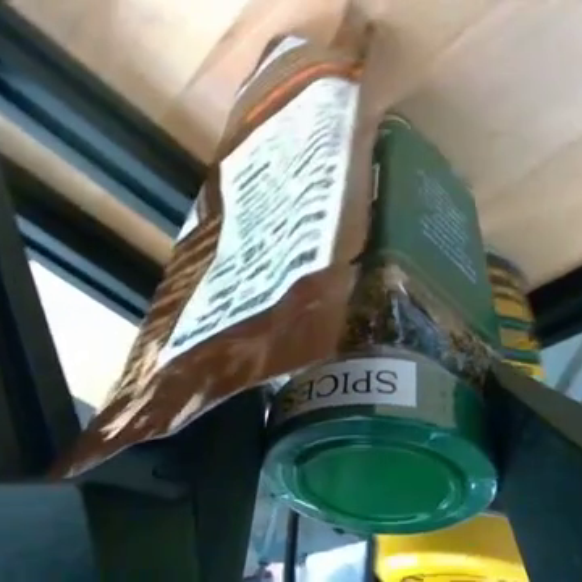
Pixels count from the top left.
Query: If the brown packet near (251, 299) stays put, which way does the green-lidded jar near (377, 461) go to reach it, right or left?
Result: left
Query: Considering only up and down in the image, which one takes the gripper away from the brown packet near (251, 299)?
Result: down
Query: To reach the brown packet near (251, 299), which vertical direction in the picture must the green-lidded jar near (377, 461) travel?
Result: up
